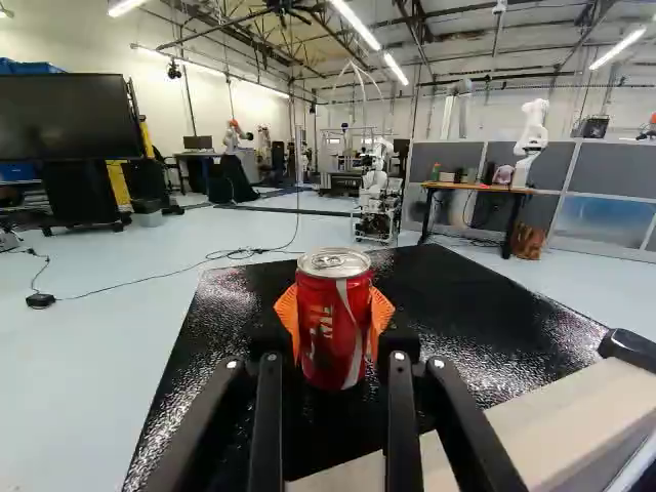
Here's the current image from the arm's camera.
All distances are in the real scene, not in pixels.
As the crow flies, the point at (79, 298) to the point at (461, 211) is 3.93 meters.
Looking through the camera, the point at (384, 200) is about 2.94 meters away.
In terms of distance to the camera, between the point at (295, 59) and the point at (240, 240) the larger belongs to the point at (295, 59).
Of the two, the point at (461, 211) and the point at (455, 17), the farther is the point at (455, 17).
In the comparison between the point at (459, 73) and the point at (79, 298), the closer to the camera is the point at (79, 298).
